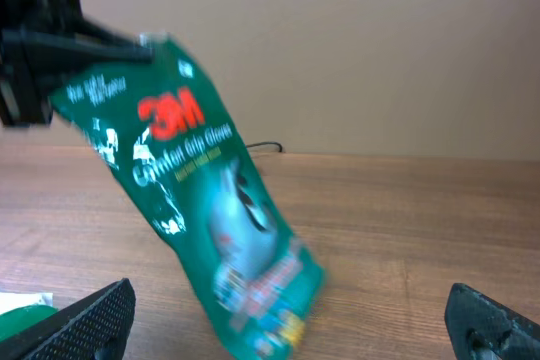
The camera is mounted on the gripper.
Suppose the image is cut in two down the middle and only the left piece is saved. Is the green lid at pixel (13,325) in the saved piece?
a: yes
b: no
a
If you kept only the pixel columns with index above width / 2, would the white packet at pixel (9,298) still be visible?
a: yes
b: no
b
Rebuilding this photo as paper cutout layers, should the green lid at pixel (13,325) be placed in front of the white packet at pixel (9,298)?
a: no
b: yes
b
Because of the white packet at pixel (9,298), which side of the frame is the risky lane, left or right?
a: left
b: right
a
